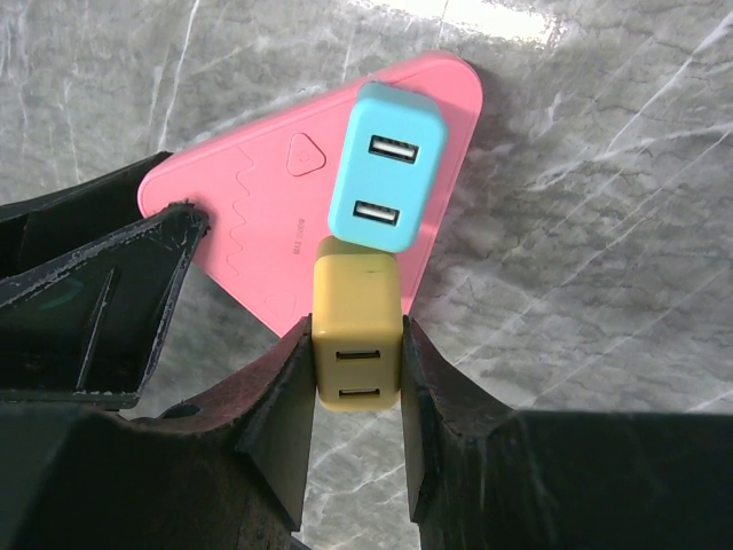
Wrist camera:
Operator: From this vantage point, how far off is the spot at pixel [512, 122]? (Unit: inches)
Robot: It's about 7 inches away.
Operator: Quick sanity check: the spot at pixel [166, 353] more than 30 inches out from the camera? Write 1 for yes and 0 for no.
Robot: 0
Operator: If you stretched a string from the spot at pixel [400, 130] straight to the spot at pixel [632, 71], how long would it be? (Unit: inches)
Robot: It comes to 4 inches.
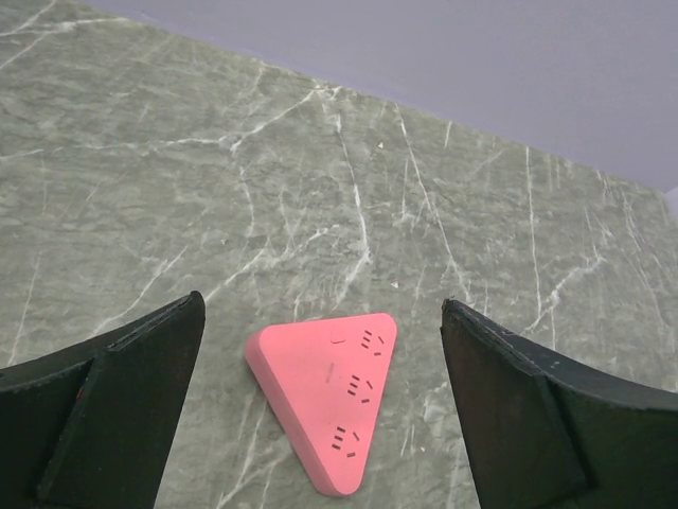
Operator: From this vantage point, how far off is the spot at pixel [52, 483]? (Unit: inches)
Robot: It's about 3 inches away.
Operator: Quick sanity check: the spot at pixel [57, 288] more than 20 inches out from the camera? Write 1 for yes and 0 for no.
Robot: 0
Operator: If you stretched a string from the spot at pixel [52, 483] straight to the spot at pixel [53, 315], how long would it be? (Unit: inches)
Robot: It comes to 11 inches.
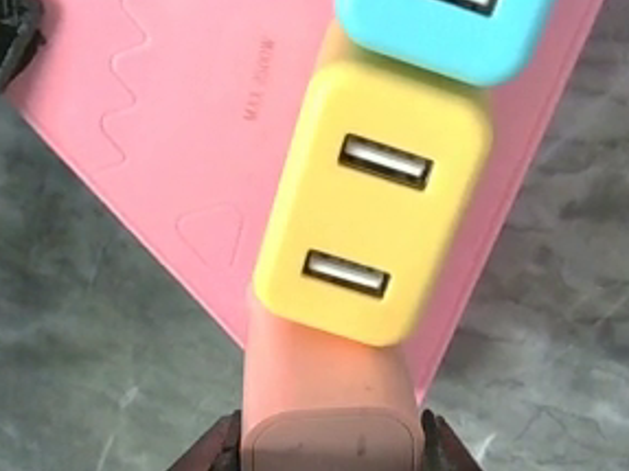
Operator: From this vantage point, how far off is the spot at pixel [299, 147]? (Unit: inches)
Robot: It's about 5 inches away.
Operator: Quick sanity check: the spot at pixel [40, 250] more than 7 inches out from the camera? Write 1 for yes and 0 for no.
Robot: 1
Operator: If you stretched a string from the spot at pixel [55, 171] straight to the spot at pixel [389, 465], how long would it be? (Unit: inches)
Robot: It comes to 7 inches.
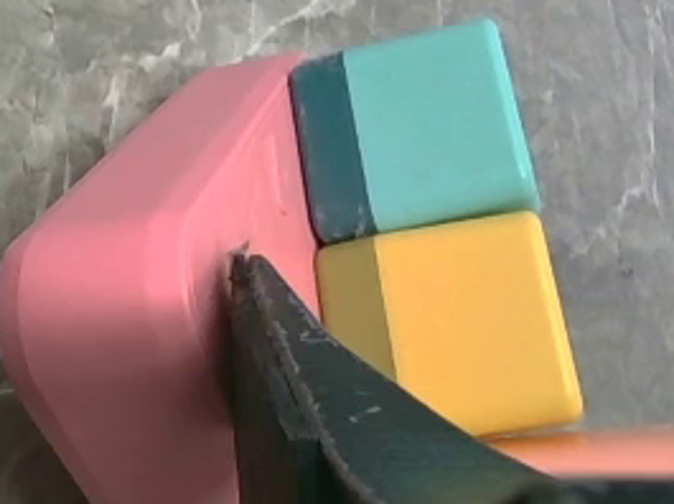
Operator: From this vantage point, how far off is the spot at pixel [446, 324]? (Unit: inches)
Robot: It's about 8 inches away.
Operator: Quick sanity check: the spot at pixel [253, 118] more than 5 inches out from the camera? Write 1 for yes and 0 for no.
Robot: 1
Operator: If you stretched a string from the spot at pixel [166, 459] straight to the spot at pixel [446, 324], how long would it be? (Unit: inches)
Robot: It comes to 3 inches.
